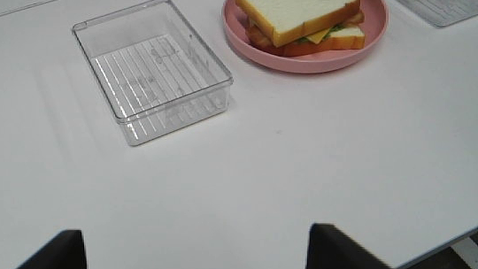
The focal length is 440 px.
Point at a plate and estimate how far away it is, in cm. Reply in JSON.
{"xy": [373, 4], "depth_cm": 57.7}
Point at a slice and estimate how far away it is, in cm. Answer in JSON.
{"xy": [297, 4], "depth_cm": 53.3}
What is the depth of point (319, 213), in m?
0.407
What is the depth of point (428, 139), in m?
0.457
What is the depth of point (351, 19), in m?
0.551
